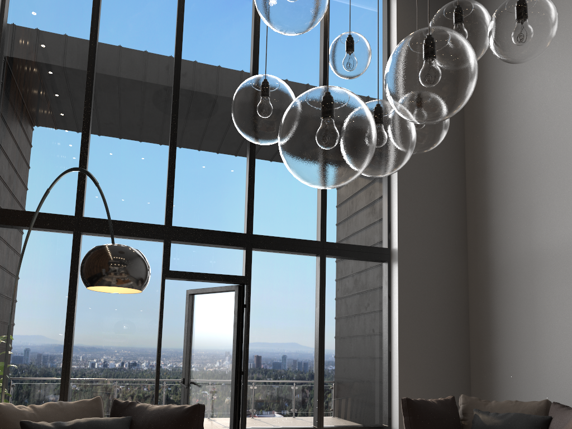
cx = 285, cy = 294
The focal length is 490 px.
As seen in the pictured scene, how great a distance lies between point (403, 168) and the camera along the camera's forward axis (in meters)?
5.78

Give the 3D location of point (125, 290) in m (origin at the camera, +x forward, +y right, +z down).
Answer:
(2.47, -0.81, -0.02)

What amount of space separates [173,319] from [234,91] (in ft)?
56.5

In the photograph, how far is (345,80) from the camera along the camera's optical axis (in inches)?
236

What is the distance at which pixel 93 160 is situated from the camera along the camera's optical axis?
4975 mm

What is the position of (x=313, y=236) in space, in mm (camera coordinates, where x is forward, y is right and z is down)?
(5624, 318, -668)

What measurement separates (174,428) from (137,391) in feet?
6.29

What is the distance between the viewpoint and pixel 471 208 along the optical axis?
590 centimetres

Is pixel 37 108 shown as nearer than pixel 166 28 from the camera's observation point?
Yes

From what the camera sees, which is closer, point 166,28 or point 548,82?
point 548,82

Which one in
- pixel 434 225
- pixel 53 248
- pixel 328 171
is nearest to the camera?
pixel 328 171

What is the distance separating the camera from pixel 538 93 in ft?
16.5

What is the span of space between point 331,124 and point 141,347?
423cm

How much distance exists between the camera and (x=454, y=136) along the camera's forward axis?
6.07 metres

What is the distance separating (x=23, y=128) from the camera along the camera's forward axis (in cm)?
481

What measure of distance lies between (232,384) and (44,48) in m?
3.92

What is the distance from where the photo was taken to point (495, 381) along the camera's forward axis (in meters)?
5.34

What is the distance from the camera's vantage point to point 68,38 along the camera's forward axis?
5046 millimetres

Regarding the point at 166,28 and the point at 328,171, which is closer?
the point at 328,171

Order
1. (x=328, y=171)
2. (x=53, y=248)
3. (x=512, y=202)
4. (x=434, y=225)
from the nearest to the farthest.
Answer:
(x=328, y=171)
(x=53, y=248)
(x=512, y=202)
(x=434, y=225)

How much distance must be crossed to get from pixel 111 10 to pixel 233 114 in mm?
4546

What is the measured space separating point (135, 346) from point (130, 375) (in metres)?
0.29

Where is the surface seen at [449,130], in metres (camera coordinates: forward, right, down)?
(6.06, 2.03, -2.02)
